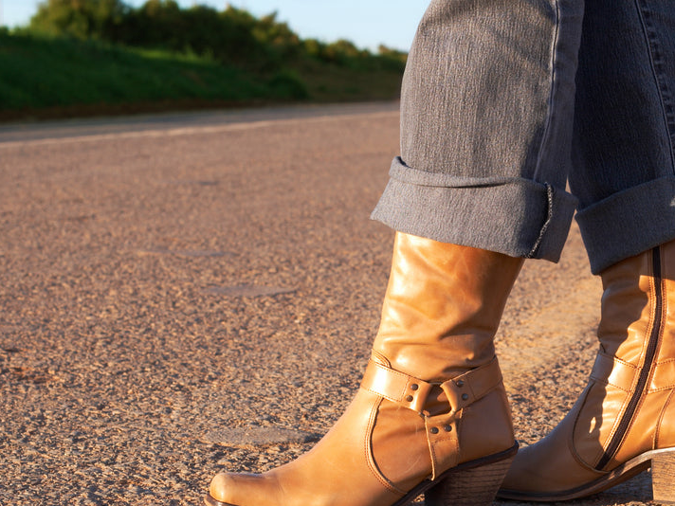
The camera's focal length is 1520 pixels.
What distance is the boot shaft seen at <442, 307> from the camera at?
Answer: It's 1.31 m away.
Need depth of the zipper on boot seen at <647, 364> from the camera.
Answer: Somewhere near 1.37 m.
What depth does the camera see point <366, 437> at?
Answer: Its depth is about 1.33 m.
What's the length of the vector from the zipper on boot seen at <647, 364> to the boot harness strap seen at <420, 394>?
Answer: My estimate is 0.21 m.
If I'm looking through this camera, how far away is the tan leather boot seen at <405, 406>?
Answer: Roughly 1.33 m.
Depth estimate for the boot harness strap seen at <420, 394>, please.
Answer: About 1.32 m.
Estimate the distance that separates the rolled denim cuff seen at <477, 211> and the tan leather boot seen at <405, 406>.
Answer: Roughly 0.19 m in a straight line.
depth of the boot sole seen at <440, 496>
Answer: About 1.36 m.
